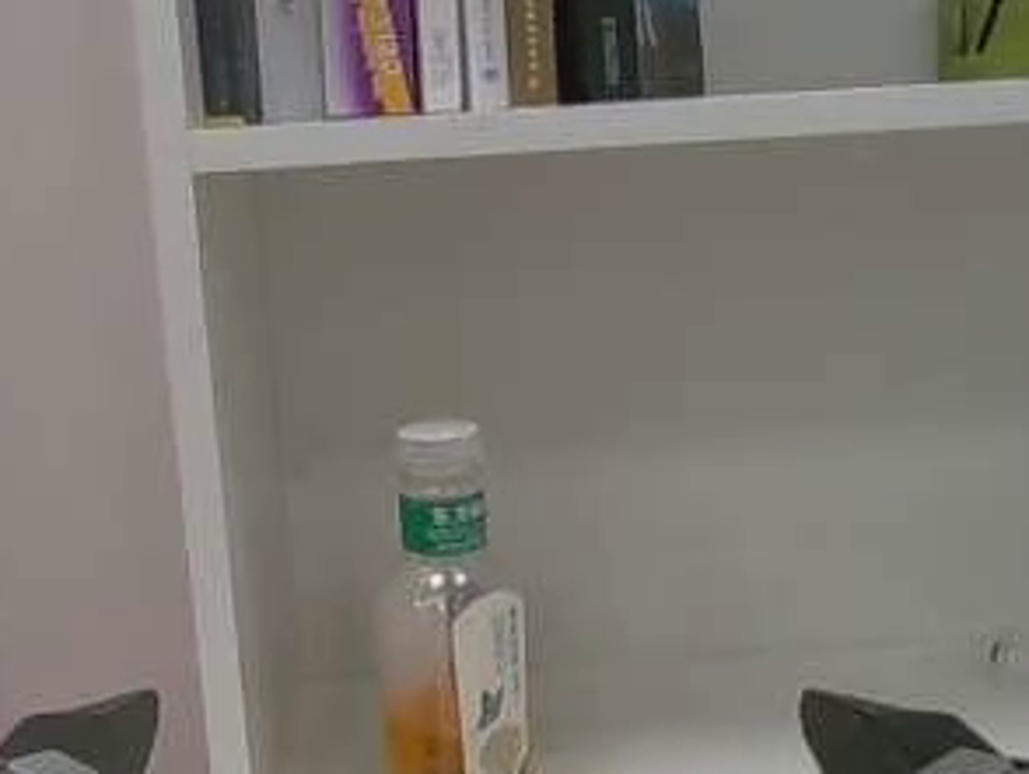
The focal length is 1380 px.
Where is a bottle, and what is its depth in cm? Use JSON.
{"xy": [449, 628], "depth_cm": 62.2}
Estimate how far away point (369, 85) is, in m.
0.627
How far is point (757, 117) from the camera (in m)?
0.550
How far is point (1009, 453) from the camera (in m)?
0.841
